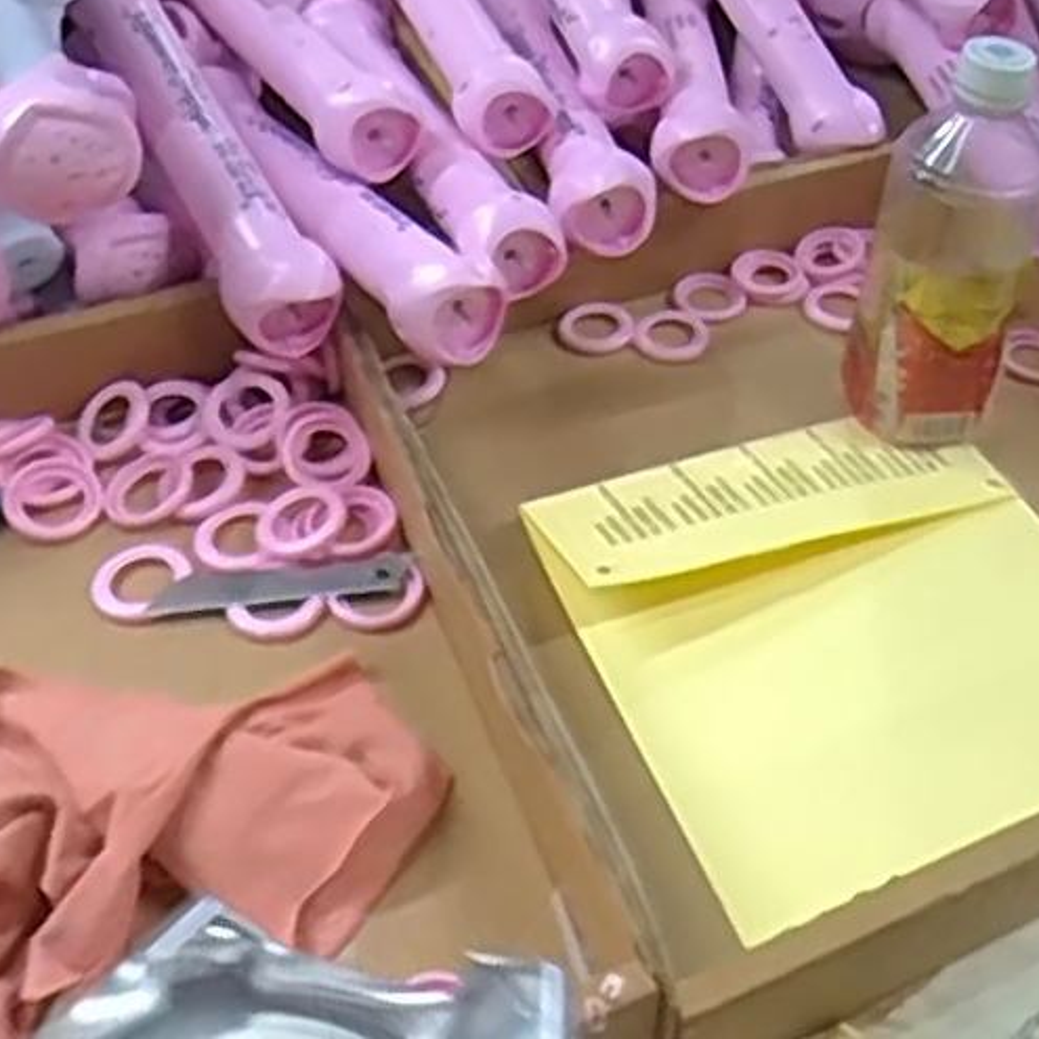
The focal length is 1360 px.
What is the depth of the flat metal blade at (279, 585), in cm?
54.2
